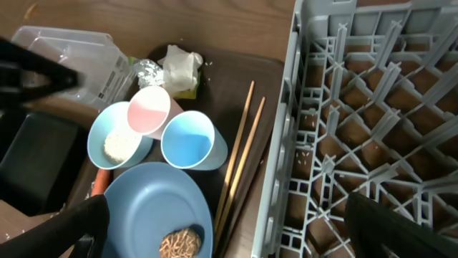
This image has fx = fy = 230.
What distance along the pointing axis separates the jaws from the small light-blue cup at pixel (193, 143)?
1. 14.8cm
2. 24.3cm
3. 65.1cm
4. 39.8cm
2. 24.3cm
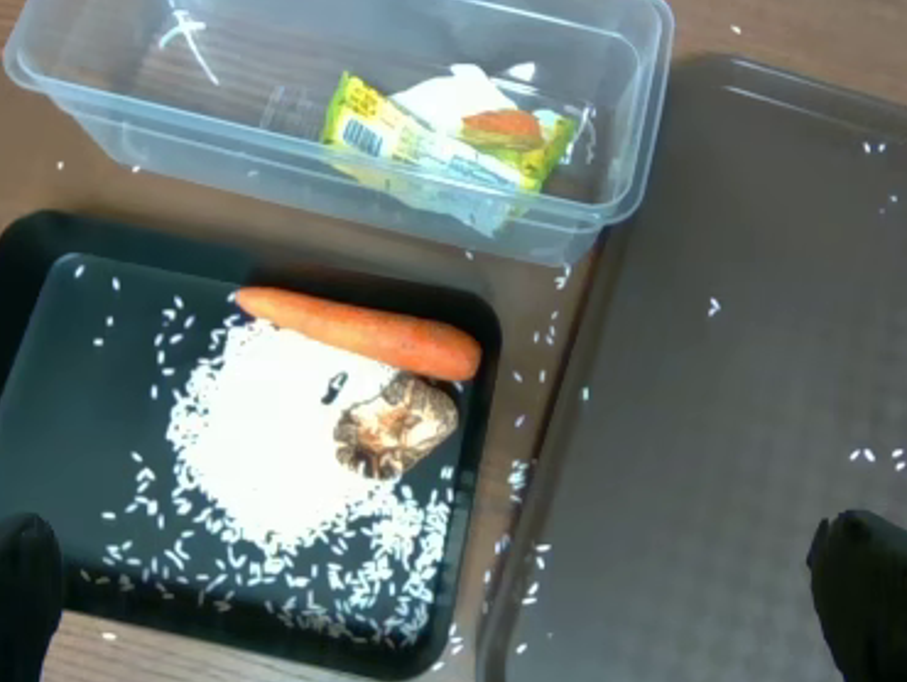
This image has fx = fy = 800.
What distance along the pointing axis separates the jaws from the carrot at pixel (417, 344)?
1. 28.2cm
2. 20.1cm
1. 28.2cm
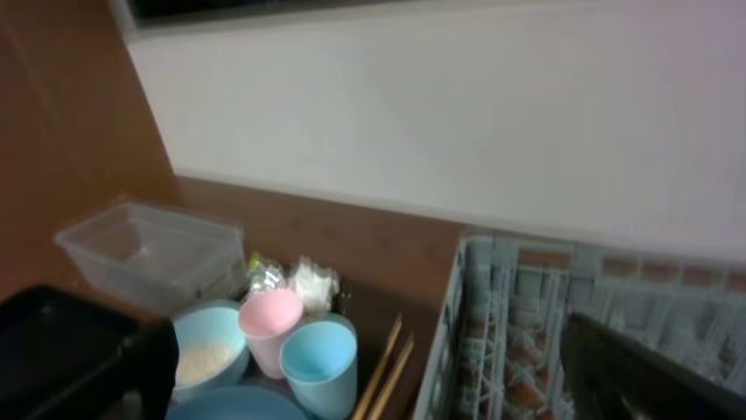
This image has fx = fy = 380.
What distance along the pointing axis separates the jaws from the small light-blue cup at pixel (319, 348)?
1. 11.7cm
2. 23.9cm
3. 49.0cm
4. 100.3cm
2. 23.9cm
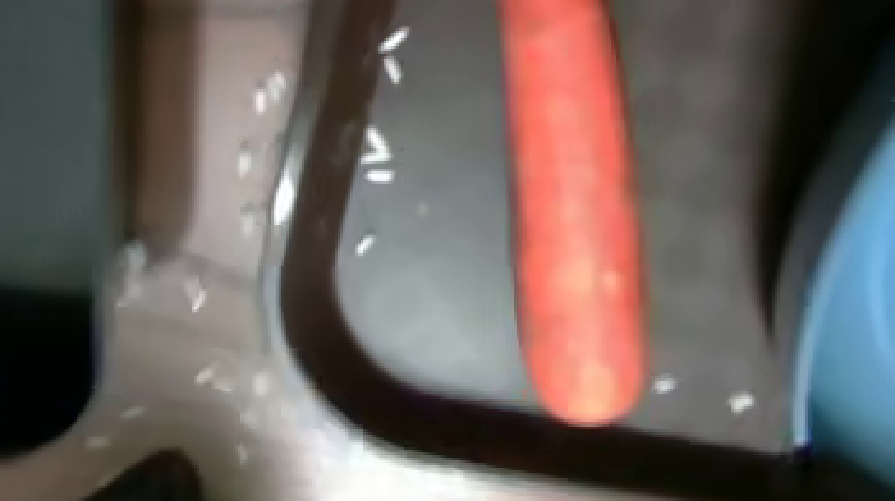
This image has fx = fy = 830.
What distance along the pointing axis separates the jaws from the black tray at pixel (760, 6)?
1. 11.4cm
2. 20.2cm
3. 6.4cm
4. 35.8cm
1. 11.4cm
